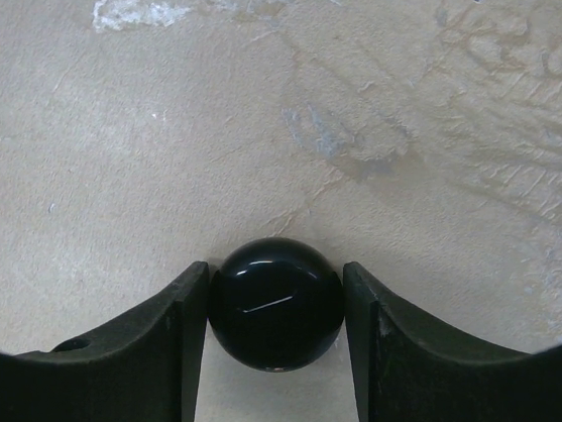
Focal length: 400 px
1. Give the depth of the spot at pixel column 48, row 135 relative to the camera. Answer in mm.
145
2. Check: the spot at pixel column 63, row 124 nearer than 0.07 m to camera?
No.
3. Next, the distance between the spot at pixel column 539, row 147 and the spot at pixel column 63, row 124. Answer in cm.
17.5
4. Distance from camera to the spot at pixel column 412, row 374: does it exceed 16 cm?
No.
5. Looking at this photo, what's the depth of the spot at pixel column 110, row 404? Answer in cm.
6.0
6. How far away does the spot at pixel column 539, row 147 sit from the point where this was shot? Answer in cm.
14.5
